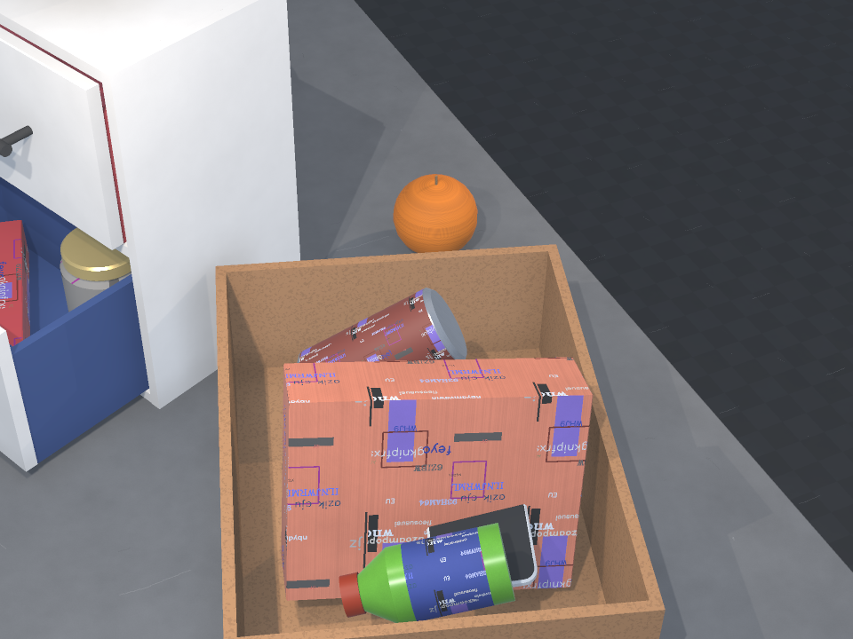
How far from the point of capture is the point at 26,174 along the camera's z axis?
1.22 m

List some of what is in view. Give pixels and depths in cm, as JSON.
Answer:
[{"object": "box", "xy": [426, 459], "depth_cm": 106.6}]

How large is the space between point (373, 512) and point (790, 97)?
1.98 meters

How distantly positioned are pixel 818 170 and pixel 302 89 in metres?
1.28

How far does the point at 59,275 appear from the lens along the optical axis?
141.4cm

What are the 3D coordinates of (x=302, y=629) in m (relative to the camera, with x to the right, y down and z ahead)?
(-0.095, 0.239, 1.122)

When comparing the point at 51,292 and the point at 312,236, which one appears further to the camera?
the point at 312,236

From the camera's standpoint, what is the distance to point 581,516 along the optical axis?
3.975 feet

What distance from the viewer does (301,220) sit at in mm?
1507

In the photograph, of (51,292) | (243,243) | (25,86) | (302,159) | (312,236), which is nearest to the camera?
(25,86)

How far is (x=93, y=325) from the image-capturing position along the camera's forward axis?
1.21 m

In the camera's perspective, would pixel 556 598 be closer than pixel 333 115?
Yes

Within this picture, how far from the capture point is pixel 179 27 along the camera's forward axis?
1.12 m

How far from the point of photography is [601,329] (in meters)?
1.39

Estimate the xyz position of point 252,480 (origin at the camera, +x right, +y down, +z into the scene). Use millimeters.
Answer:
(-147, 136, 1235)

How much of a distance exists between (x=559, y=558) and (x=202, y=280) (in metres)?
0.39

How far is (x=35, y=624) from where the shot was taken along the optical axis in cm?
112.6

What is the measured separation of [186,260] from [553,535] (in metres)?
0.39
